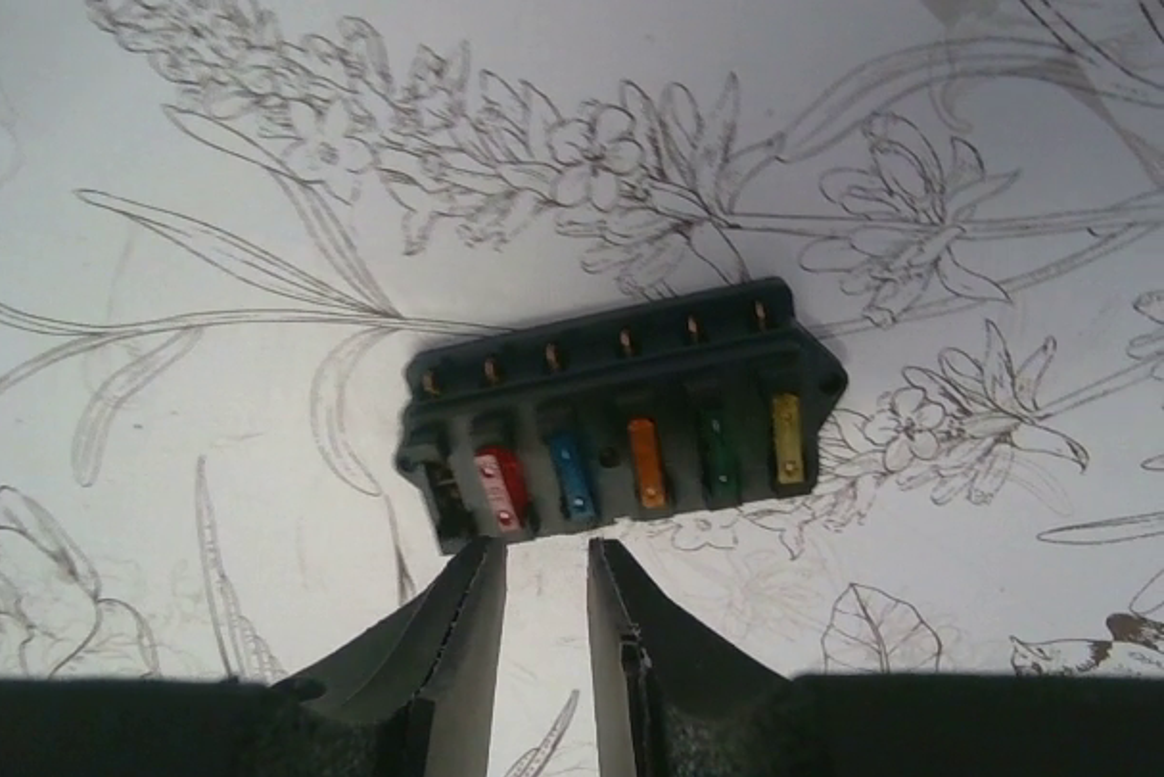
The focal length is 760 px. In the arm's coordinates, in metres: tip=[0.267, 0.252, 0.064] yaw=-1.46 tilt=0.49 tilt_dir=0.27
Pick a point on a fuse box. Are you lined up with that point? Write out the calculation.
Fuse box: at (618, 432)
Going straight down, the gripper lands at: (541, 502)
Offset right in the image ≈ 0.017 m
Offset up in the image ≈ 0.017 m
Image right, in the arm's axes = (cos(yaw), sin(yaw)) = (cos(-1.46), sin(-1.46)) = (0.111, -0.994)
Image up, in the arm's axes = (-sin(yaw), cos(yaw)) = (0.994, 0.111)
Move = offset right × image right + offset up × image up = 0.017 × (0.111, -0.994) + 0.017 × (0.994, 0.111) = (0.019, -0.015) m
New position = tip + move = (0.267, 0.252) + (0.019, -0.015) = (0.286, 0.237) m
Distance to move = √(0.019² + (-0.015)²) = 0.024 m
Lined up (within 0.02 m)? 0.024 ≥ 0.02, so no
